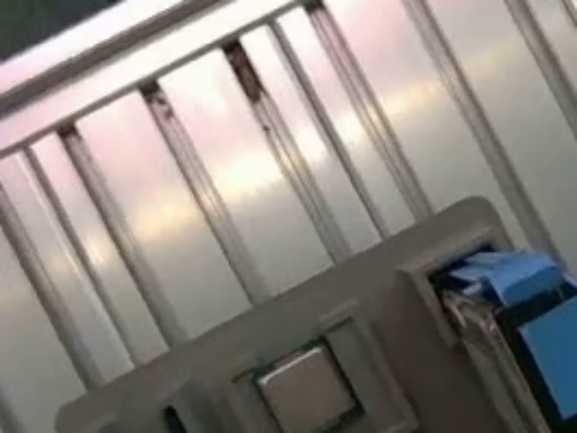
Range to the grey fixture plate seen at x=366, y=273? 36.6cm
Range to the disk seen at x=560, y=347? 21.1cm
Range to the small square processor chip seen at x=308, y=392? 35.7cm
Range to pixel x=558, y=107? 37.1cm
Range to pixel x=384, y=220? 37.4cm
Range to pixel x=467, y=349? 32.7cm
